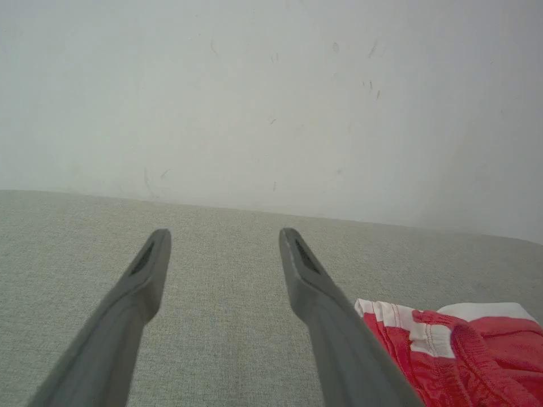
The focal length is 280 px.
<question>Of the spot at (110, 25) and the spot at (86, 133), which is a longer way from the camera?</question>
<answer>spot at (86, 133)</answer>
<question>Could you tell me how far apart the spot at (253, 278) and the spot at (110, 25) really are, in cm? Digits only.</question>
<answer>45.2</answer>
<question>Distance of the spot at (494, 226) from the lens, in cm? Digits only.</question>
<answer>71.0</answer>
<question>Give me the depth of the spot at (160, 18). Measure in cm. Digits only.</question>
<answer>41.4</answer>
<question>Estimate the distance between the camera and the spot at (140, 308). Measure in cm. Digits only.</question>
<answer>7.3</answer>
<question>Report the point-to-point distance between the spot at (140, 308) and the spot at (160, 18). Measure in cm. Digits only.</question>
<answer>49.1</answer>
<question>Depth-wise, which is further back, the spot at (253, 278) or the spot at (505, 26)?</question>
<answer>spot at (505, 26)</answer>
